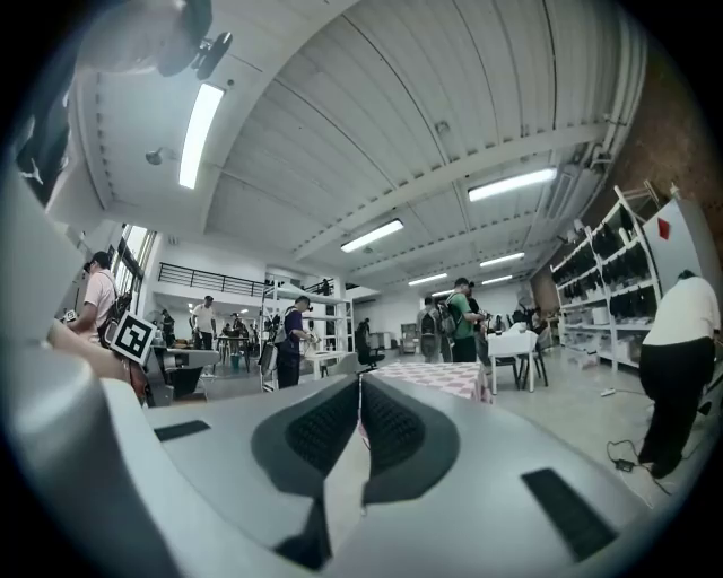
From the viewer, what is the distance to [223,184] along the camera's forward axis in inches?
66.02

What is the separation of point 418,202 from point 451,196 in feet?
1.773

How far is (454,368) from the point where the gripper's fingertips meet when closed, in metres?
1.168

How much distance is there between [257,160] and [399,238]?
9.610 ft

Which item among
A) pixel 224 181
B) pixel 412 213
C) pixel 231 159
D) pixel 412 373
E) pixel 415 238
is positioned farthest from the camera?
pixel 415 238

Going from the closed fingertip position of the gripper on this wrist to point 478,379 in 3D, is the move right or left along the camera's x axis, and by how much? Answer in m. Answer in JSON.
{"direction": "right", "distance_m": 0.637}

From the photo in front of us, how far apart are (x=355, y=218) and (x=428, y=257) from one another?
276.3 cm

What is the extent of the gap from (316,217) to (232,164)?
1.503m

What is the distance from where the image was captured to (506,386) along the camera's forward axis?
1.894 meters

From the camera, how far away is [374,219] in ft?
9.456

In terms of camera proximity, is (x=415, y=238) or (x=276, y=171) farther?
(x=415, y=238)

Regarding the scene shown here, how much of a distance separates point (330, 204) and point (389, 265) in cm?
255.0

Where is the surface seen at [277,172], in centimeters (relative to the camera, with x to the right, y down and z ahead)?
(-108.0, -147.8, 172.4)

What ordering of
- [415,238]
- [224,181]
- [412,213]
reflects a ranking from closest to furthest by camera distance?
1. [224,181]
2. [412,213]
3. [415,238]

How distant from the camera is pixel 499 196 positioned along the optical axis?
220.1 cm

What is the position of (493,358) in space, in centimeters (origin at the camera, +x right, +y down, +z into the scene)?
(172.1, 90.5, 186.5)

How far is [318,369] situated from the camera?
2.195m

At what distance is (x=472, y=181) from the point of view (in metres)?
1.969

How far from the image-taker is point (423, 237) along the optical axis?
357.0 centimetres

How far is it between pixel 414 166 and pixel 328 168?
107.4 centimetres

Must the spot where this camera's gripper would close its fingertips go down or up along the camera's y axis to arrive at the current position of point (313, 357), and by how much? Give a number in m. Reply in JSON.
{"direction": "down", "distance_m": 0.890}

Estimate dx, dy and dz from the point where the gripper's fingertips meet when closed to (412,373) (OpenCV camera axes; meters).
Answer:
(0.330, 0.495, 0.937)

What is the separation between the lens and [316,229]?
304.6 cm

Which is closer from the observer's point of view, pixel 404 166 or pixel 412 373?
pixel 412 373

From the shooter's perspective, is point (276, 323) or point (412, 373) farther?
point (276, 323)

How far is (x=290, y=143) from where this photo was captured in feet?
4.600

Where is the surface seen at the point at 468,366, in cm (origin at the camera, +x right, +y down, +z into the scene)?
(69.6, 50.7, 98.1)
